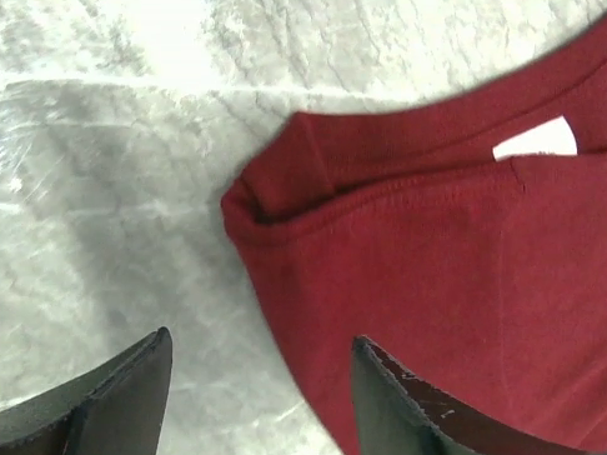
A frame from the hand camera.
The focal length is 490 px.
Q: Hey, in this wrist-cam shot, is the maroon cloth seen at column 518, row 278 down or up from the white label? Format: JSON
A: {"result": "down"}
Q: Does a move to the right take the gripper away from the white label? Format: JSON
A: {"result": false}
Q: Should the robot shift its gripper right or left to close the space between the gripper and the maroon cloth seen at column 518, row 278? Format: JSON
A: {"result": "right"}
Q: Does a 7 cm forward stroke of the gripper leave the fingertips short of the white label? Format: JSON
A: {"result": true}
